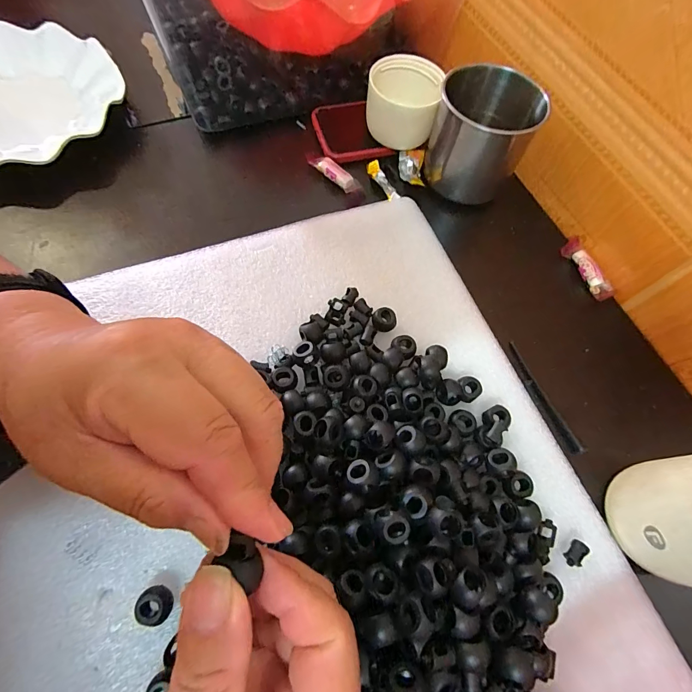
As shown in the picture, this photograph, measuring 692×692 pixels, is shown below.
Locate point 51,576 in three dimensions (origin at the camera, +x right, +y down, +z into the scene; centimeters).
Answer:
(-15.9, 12.4, 20.1)

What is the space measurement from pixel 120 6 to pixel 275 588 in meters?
0.578

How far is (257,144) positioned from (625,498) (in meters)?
0.400

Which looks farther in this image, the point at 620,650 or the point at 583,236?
the point at 583,236

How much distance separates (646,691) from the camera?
207 millimetres

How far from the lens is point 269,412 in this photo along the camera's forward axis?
13.1 cm

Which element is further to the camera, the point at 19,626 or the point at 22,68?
the point at 22,68

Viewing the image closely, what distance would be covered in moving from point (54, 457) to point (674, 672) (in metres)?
0.328

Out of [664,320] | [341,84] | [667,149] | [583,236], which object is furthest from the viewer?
[341,84]

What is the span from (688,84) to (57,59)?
0.514 meters

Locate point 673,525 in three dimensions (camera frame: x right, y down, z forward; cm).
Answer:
(17.1, 9.4, 19.6)

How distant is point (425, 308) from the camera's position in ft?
0.952

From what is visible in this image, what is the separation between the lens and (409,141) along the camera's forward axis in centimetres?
34.4

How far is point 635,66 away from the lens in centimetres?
25.4

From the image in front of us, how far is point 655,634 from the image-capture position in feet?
0.707

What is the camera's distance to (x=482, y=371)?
0.887 feet

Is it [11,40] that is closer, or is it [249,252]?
[249,252]

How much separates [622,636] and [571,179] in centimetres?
33.1

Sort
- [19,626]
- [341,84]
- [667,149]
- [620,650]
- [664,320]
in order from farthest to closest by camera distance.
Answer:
[341,84] > [664,320] > [667,149] > [620,650] > [19,626]

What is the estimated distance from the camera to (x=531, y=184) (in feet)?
1.184

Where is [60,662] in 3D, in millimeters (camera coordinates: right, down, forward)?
(-144, 160, 189)

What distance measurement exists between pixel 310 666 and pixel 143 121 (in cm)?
42.7

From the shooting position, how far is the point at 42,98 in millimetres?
348
